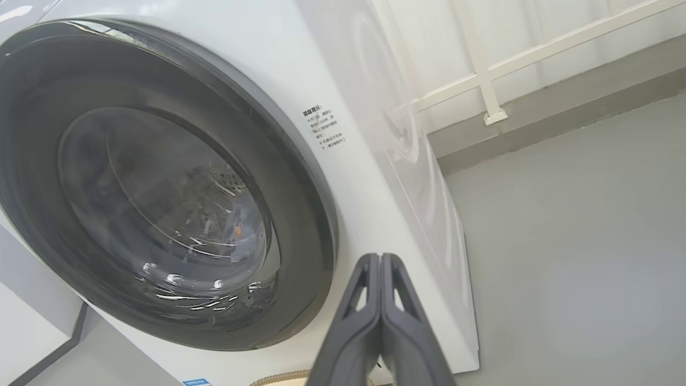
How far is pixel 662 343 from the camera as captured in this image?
16.96 inches

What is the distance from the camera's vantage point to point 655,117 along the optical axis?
0.857m

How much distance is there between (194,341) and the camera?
1.829 feet

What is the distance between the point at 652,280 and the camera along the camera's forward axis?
515 millimetres

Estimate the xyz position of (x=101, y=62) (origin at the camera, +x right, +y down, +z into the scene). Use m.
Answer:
(-0.237, -0.128, 0.363)

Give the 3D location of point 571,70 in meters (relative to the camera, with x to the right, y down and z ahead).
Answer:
(0.732, -0.394, 1.093)

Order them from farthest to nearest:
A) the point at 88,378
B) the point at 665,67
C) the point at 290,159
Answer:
1. the point at 88,378
2. the point at 665,67
3. the point at 290,159

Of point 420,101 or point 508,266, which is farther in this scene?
point 420,101

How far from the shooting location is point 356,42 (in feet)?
1.508

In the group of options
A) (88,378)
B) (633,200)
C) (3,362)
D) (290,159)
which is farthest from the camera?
(3,362)

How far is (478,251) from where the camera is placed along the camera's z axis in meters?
0.773

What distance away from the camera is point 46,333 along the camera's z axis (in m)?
1.462

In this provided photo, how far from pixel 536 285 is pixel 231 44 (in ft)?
2.034

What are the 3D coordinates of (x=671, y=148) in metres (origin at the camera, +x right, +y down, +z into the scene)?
(0.737, -0.101, 0.735)

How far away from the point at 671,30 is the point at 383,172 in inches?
47.26

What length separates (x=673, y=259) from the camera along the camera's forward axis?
525mm

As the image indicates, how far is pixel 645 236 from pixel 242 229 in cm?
70.4

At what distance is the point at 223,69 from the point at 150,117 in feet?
0.530

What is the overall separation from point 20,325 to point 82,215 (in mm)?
1368

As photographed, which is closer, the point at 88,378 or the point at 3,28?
the point at 3,28

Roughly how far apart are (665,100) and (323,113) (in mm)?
1042

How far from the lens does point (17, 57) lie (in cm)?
37.8

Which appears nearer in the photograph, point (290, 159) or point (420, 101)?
point (290, 159)
